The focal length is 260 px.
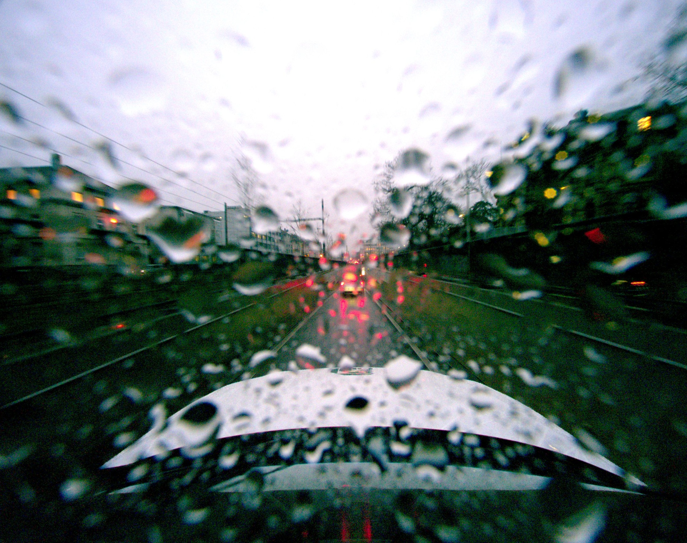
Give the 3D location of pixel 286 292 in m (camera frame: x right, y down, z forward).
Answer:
(-2.13, 0.74, 8.80)

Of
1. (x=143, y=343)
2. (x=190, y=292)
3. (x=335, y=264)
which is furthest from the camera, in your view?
(x=335, y=264)

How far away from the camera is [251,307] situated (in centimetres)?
594

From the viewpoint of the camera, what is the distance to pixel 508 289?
4.49 metres

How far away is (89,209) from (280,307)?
45033 millimetres

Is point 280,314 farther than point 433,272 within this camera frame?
No

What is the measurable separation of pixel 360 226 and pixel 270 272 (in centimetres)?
5194

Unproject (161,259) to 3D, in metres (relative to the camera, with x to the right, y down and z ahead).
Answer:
(-2.55, -0.15, 3.50)

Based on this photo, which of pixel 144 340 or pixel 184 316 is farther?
pixel 184 316

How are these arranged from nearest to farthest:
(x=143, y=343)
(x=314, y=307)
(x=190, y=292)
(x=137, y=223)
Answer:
(x=143, y=343)
(x=190, y=292)
(x=314, y=307)
(x=137, y=223)

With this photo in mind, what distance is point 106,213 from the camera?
1509 inches

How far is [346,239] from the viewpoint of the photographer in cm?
5914

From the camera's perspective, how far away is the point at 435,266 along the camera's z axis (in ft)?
27.9

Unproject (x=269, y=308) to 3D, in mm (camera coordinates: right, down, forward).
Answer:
(-2184, 1061, 7173)

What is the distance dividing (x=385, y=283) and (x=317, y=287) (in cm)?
659

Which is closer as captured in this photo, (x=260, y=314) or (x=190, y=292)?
(x=190, y=292)

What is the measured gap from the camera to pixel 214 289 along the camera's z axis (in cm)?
466

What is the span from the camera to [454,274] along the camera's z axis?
274 inches

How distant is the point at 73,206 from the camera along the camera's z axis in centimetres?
3406

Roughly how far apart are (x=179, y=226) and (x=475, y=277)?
62.5 meters

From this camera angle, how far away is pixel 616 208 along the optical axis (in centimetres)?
3538

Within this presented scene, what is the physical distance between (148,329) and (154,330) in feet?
0.24

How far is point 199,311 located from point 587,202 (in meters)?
52.9
